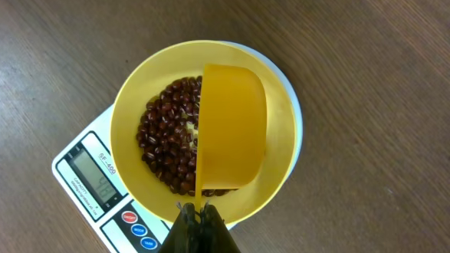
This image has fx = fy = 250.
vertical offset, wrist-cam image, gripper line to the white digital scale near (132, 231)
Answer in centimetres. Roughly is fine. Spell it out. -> down: eleven centimetres
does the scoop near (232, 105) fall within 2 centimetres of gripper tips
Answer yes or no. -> no
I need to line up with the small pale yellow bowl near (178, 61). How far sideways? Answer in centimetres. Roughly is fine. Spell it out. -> left: two centimetres
